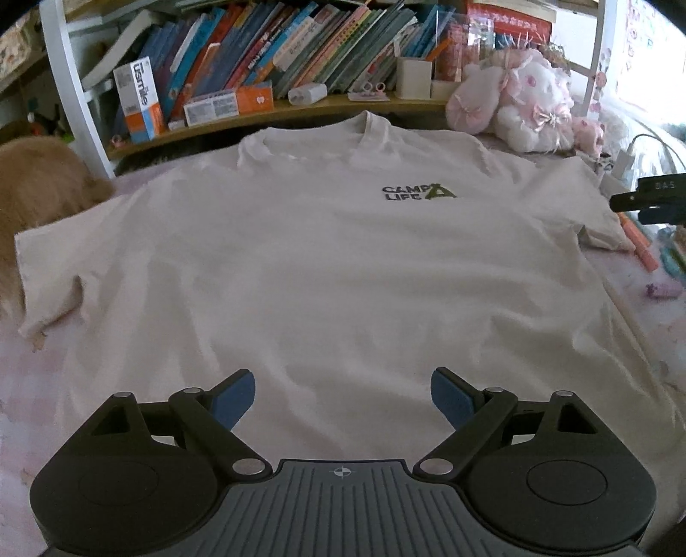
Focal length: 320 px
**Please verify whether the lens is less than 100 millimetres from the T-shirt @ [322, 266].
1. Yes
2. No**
2. No

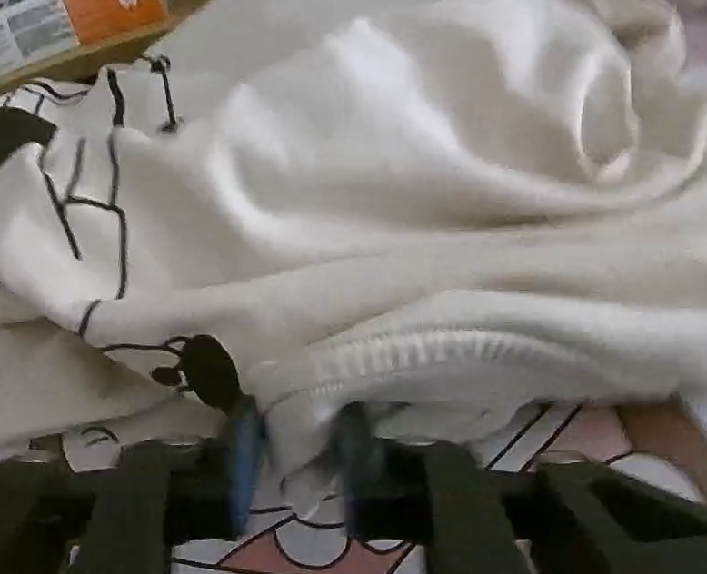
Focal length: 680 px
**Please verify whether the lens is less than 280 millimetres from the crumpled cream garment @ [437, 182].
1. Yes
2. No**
1. Yes

